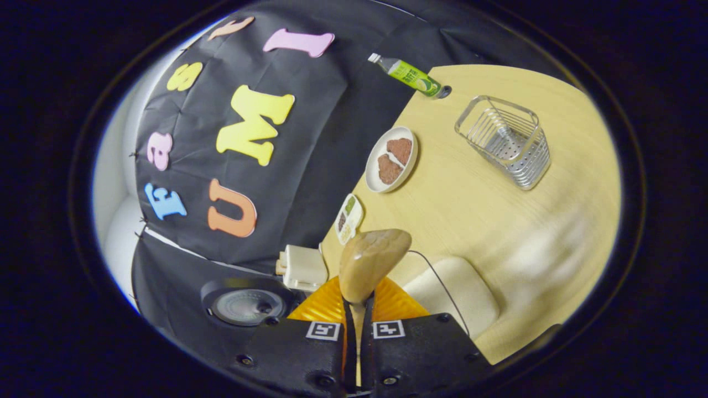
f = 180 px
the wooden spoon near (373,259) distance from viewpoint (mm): 83
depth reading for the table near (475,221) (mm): 223
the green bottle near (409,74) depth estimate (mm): 298
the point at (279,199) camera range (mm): 766
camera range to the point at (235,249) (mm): 835
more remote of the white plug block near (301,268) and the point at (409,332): white plug block near (301,268)
